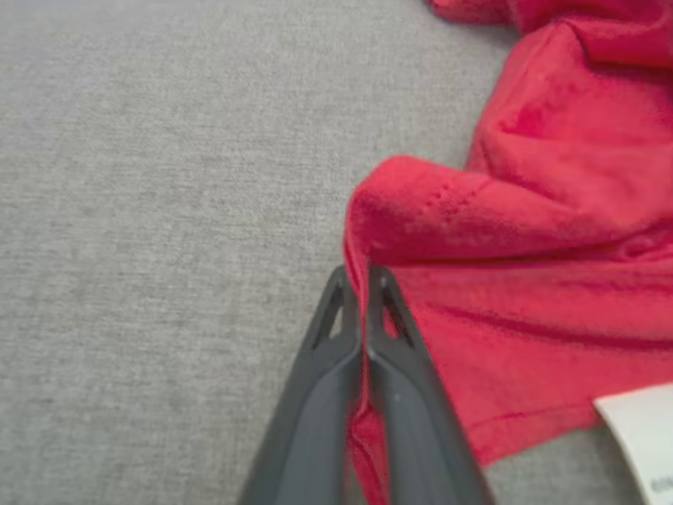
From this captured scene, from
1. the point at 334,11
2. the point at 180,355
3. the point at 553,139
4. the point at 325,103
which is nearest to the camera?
the point at 180,355

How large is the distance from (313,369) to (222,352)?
0.05 metres

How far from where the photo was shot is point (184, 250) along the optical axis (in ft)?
0.44

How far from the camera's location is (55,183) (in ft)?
0.49

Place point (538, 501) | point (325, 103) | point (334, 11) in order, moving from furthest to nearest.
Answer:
point (334, 11) > point (325, 103) > point (538, 501)

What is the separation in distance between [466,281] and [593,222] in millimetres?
37

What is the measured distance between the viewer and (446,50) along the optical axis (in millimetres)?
187

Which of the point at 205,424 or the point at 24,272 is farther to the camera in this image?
the point at 24,272

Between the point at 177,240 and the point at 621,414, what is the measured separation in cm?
12.3

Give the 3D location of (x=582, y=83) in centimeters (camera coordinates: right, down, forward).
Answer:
(9.2, -6.4, 16.1)

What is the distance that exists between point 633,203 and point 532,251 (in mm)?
32

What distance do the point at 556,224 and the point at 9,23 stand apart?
0.26 metres

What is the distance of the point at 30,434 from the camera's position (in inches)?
4.28

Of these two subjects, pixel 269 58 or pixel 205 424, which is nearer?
pixel 205 424

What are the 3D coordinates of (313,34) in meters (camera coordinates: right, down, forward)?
(-0.010, -0.097, 0.199)

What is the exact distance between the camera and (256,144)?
0.512 ft

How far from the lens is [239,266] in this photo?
0.13 metres

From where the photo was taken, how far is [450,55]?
0.18m

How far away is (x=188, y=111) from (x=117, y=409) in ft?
0.35

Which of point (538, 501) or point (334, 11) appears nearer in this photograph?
point (538, 501)

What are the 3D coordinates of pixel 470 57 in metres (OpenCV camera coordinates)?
(0.056, -0.082, 0.183)

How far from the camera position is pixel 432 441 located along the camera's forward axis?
0.202 feet

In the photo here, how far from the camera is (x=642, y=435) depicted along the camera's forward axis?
8.9cm
